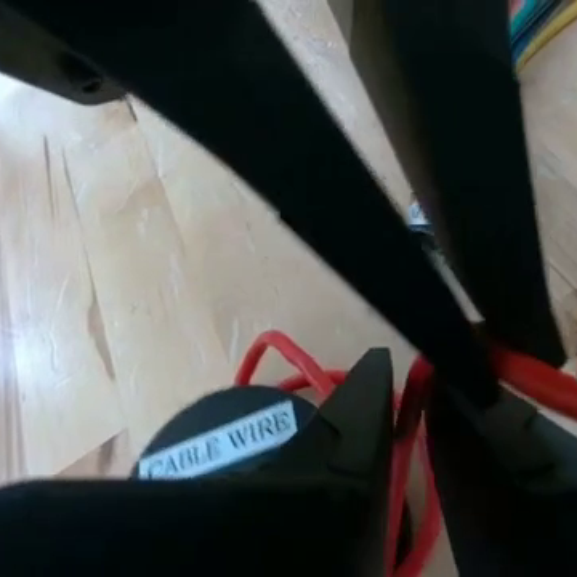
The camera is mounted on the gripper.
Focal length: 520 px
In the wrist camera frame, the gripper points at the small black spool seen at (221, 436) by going down.
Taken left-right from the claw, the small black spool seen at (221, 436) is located 1.5 inches left.
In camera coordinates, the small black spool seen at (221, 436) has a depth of 4.4 inches.
